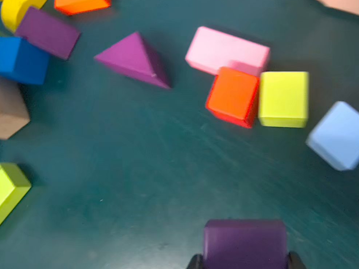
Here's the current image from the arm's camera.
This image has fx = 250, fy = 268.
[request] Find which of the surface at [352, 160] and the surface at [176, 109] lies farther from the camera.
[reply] surface at [176, 109]
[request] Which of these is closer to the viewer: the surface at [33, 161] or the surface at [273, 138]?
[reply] surface at [273, 138]
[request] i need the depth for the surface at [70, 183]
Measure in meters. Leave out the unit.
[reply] 0.239
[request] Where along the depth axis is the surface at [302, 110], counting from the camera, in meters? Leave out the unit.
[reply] 0.144
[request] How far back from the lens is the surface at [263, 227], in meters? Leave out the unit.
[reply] 0.082
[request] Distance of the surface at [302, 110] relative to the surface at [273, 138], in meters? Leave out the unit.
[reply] 0.037
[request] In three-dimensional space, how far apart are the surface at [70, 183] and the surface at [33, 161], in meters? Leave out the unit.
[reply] 0.045
